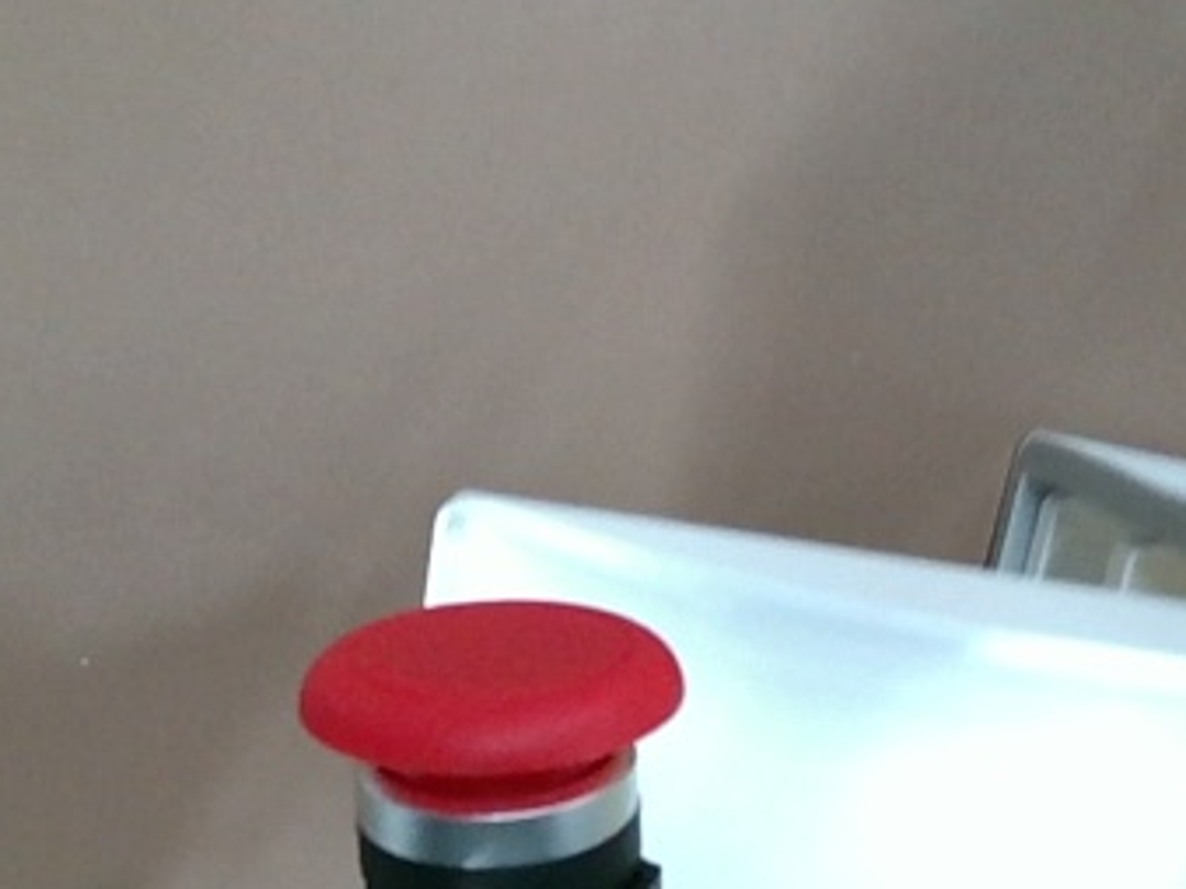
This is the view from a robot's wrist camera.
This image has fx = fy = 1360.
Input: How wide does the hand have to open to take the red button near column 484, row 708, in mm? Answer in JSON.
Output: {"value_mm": 38}
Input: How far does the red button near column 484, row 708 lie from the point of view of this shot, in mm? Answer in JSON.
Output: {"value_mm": 133}
